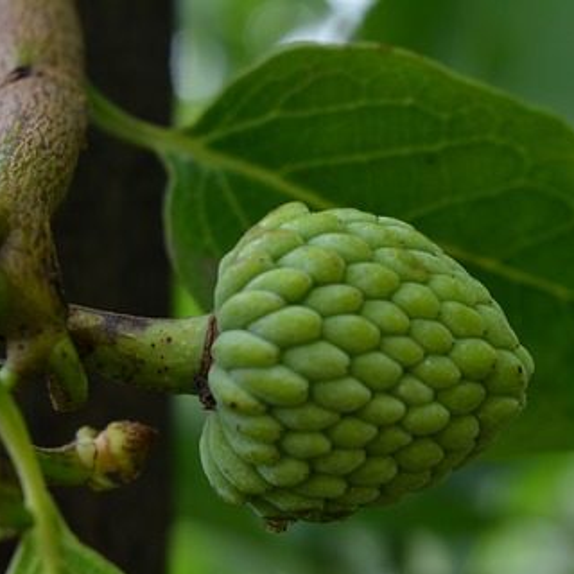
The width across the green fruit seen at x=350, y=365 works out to 4.4 centimeters.
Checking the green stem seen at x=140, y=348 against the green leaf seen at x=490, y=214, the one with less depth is the green stem.
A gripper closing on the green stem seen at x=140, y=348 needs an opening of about 0.9 centimeters.
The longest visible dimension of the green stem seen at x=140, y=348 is 1.8 centimeters.
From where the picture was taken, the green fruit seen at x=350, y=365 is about 36.1 centimeters away.
